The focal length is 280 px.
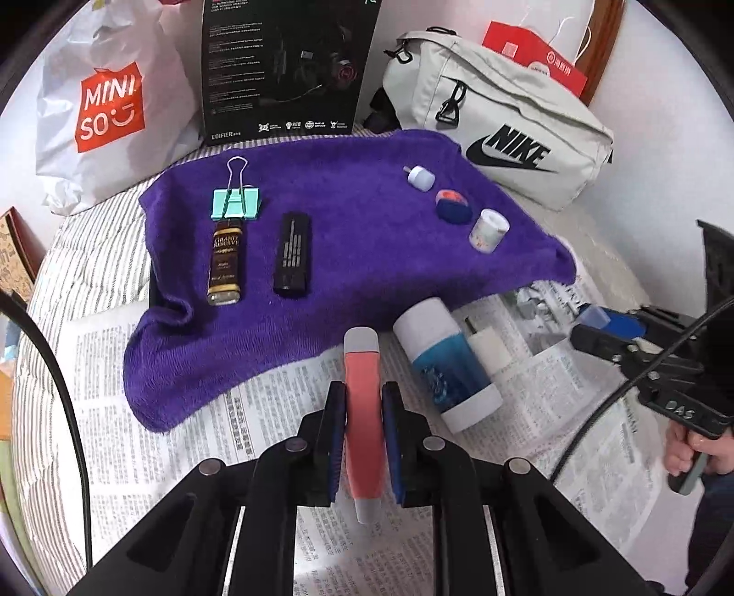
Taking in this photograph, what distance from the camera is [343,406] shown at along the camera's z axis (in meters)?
0.10

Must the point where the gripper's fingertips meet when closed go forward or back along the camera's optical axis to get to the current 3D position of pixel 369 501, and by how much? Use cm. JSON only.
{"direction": "back", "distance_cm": 3.6}

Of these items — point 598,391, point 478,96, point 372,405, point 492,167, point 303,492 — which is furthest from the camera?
point 492,167

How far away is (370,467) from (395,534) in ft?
0.19

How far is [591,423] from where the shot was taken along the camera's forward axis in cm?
16.4

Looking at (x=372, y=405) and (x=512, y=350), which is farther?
(x=512, y=350)

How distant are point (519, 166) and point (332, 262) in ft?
1.03

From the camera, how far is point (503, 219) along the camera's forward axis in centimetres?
23.0

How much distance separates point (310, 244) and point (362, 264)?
4.2 centimetres

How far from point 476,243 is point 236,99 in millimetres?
333

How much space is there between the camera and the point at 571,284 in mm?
253

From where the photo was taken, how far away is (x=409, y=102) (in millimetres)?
308

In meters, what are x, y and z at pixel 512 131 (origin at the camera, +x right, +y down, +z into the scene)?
(0.199, -0.248, 0.274)

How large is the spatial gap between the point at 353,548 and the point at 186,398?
0.396 ft

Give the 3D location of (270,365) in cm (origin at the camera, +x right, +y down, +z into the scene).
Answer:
(-5.2, 2.7, 15.4)

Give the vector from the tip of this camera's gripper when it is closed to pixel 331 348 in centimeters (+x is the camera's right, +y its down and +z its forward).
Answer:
(-1.8, -1.7, 3.9)

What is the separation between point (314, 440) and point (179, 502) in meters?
0.05

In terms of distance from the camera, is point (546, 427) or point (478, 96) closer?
point (546, 427)

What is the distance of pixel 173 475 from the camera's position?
11.3cm

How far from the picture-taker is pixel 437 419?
15.9 cm

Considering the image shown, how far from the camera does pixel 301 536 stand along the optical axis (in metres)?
0.11

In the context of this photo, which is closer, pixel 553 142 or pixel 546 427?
pixel 546 427

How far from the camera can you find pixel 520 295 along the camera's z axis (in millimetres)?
231

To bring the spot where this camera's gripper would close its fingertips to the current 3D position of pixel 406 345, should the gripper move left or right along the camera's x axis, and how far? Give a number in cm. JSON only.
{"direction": "right", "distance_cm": 2.6}

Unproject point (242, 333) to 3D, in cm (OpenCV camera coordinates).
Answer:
(-5.8, 0.7, 12.7)

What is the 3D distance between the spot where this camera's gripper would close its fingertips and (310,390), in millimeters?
41

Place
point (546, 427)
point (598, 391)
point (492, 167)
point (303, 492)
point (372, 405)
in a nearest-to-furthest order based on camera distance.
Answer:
point (303, 492)
point (372, 405)
point (546, 427)
point (598, 391)
point (492, 167)
